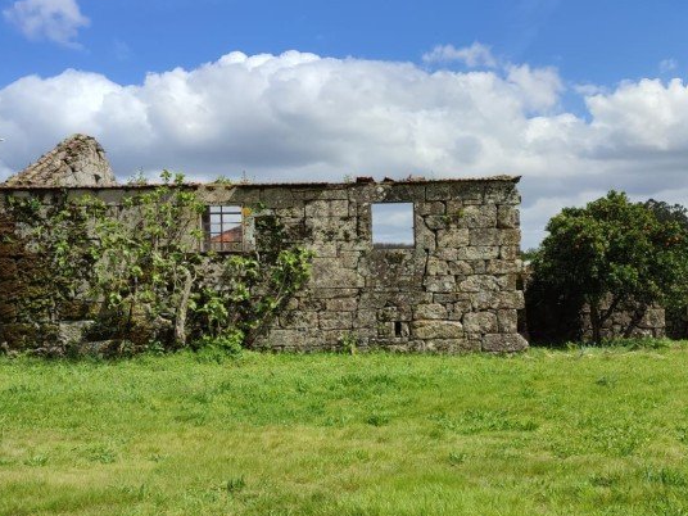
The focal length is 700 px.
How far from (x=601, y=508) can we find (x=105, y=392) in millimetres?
7975

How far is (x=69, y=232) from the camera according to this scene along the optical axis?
1593cm

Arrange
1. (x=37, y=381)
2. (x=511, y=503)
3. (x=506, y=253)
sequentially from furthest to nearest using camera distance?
(x=506, y=253)
(x=37, y=381)
(x=511, y=503)

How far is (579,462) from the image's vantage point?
5.94 meters

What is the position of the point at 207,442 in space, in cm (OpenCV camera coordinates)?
(-146, 198, 746)

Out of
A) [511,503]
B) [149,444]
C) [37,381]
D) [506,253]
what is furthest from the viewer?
[506,253]

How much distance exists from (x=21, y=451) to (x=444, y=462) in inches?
174

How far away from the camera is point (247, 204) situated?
15994mm

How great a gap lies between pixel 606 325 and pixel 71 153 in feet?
48.7

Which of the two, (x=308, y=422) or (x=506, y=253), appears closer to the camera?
(x=308, y=422)

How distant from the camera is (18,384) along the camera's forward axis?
1147 cm

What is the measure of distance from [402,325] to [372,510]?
35.9ft

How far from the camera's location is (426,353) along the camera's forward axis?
1523 cm

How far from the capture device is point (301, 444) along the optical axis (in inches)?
284

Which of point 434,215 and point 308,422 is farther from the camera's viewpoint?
point 434,215

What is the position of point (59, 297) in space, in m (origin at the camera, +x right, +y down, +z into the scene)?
(-6.32, 0.89, 15.87)

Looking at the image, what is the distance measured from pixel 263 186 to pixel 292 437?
9.13 metres

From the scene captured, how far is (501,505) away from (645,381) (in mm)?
6418

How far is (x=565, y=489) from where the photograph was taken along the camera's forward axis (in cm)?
508

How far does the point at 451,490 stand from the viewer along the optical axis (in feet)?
16.6

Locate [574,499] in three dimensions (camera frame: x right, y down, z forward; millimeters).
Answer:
(1643, 1726, 4819)

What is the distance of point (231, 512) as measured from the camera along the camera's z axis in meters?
4.86

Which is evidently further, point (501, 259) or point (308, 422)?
point (501, 259)
